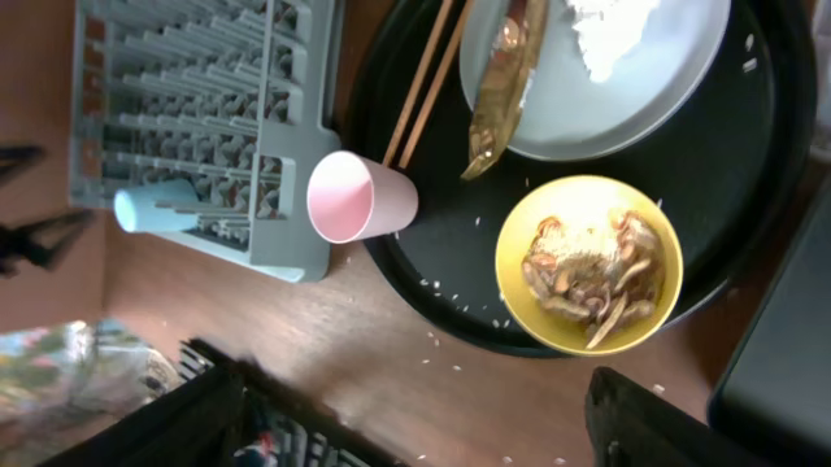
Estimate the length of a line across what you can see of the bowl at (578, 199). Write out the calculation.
Real size ≈ 12.0 cm
Edge pixels: (522, 200), (654, 331)
Size in pixels = √((654 - 522)² + (331 - 200)²) = 186 px
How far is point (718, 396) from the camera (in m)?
0.253
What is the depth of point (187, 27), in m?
0.484
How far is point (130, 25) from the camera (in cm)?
64.6
